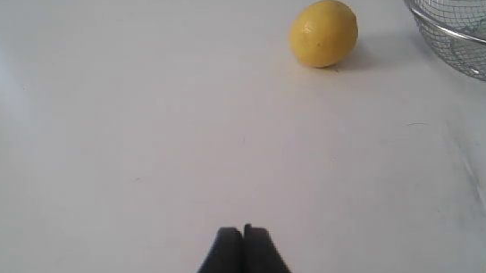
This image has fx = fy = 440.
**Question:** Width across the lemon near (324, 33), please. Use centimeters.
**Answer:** 6.1cm.

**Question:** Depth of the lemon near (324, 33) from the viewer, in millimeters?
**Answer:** 373mm.

